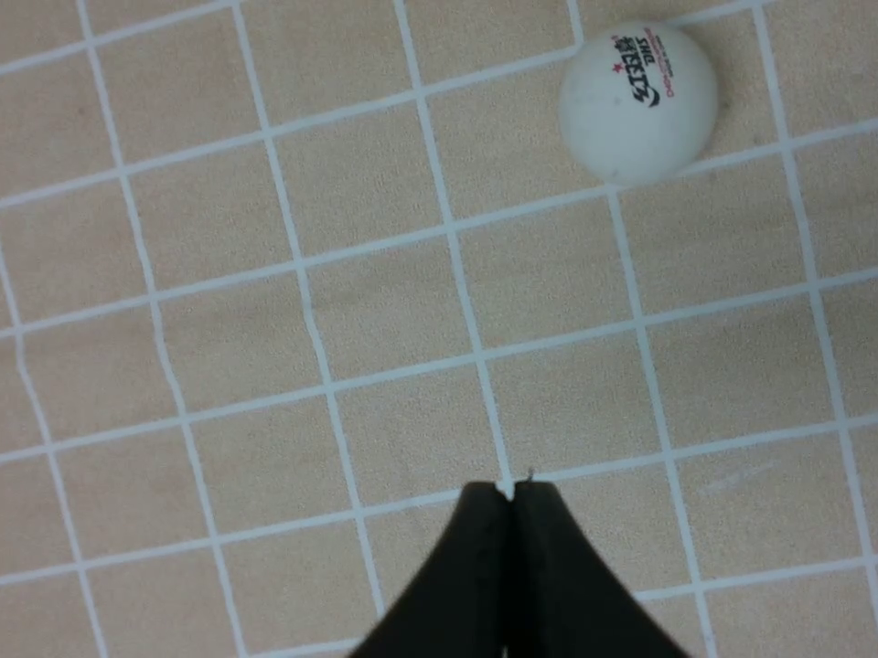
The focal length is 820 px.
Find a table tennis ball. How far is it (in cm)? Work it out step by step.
Position in the image: (637, 103)
Endpoints: (559, 103), (717, 103)
Size in pixels = 717 − 559 = 158 px
True size ≈ 3.8 cm
Depth = focal length × true size / size in pixels = 820 × 3.8 / 158 = 19.7 cm
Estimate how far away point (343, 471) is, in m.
0.251
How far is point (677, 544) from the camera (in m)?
0.239
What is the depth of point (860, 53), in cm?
22.1
